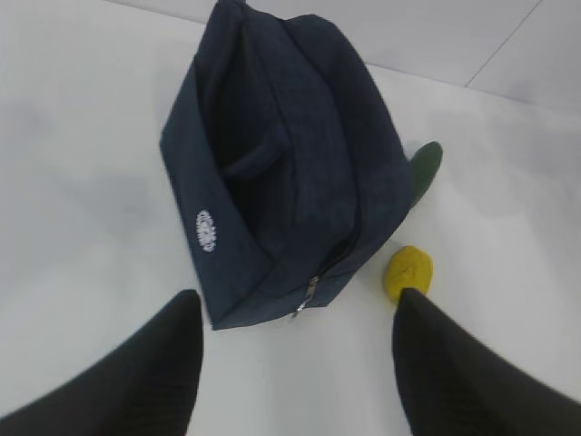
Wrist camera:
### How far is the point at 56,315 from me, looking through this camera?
0.340 meters

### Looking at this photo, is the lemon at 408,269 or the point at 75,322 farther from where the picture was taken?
the lemon at 408,269

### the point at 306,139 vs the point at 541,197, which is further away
the point at 541,197

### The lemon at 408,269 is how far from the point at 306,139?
0.243 meters

